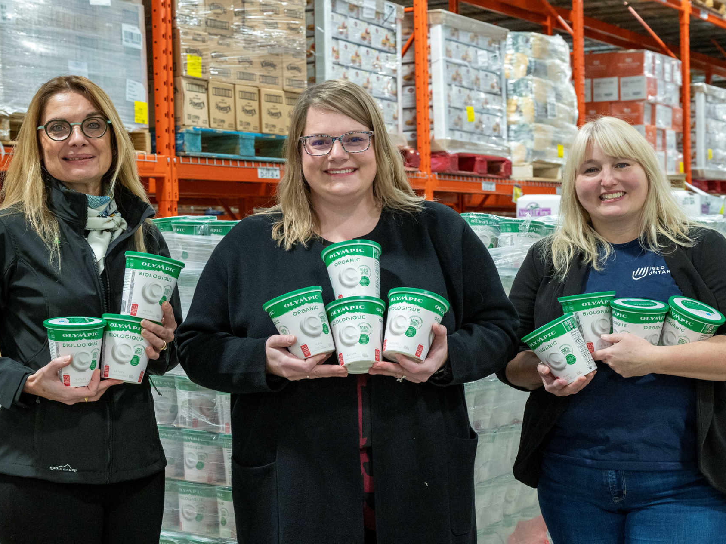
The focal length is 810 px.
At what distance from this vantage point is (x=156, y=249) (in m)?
2.27

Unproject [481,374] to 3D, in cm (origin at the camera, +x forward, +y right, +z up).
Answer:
(188, 27, -24)

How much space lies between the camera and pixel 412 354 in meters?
1.79

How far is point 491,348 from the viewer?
191 centimetres

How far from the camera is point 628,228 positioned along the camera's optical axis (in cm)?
229

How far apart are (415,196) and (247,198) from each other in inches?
202

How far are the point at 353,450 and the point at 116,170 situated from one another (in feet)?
3.40

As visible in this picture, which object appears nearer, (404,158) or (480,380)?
(480,380)

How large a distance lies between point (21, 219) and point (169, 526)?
5.96 ft

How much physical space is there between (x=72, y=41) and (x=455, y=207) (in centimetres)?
554

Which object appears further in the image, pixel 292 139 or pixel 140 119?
pixel 140 119

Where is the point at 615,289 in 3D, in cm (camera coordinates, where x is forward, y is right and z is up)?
(220, 68, -5)

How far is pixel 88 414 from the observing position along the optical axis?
2.01m

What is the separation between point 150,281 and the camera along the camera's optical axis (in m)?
2.06

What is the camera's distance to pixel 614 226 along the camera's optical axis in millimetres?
2305

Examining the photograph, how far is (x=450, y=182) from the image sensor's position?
648cm

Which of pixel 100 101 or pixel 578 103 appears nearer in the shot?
pixel 100 101

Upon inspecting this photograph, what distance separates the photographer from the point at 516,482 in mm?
3692

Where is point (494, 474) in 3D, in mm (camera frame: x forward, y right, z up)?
(3617, 583, -901)

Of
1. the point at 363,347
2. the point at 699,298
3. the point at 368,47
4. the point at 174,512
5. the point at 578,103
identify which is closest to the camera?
the point at 363,347

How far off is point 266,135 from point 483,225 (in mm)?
1937

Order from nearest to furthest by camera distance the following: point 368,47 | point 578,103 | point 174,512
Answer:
point 174,512
point 368,47
point 578,103

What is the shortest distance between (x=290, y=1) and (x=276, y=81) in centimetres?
51
